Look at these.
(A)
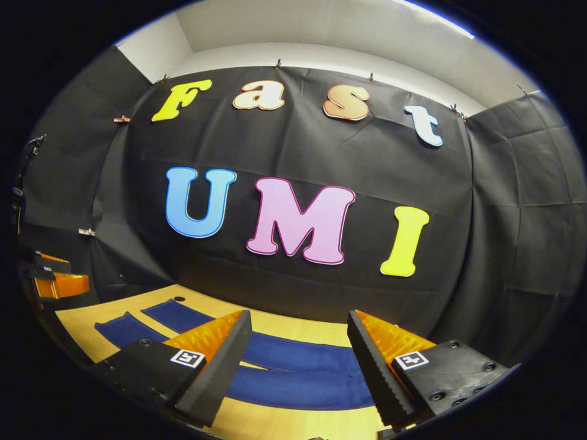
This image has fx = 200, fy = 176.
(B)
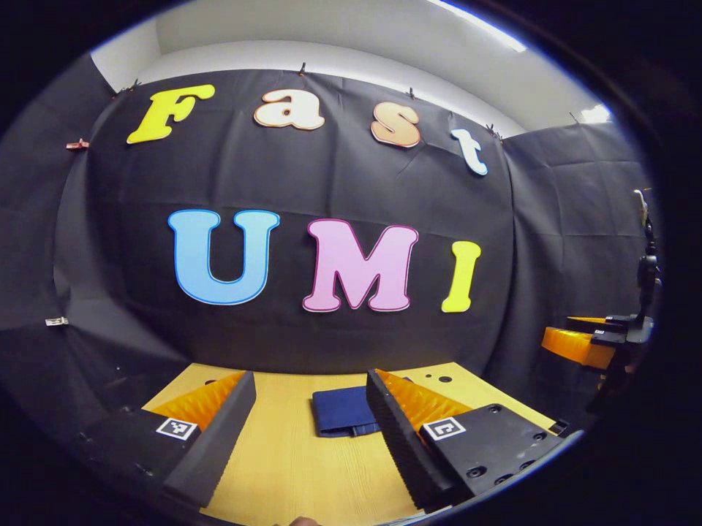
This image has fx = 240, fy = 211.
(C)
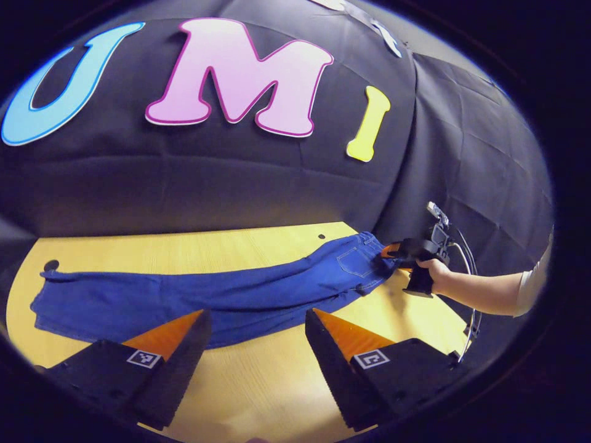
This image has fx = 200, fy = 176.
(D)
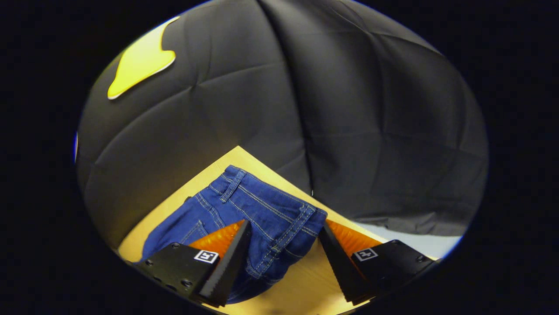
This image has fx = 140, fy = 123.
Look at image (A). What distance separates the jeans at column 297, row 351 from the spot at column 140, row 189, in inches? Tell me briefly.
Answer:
Around 40.8 inches, point to point.
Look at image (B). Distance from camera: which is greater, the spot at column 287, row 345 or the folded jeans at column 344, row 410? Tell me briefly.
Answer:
The spot at column 287, row 345 lies farther out.
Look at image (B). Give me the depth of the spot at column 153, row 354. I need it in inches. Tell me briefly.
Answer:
22.1 inches or so.
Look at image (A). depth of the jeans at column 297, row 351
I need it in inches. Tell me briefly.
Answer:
Estimated at 19.2 inches.
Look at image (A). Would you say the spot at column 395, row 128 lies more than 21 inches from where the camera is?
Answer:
Yes
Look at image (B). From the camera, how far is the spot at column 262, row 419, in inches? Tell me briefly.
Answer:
That's 18.4 inches.
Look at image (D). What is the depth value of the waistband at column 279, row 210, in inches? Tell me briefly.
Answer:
That's 6.2 inches.
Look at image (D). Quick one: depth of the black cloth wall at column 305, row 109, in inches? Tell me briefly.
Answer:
Looks like 19.5 inches.
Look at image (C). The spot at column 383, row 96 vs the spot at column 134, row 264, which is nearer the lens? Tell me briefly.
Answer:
That's the spot at column 134, row 264.
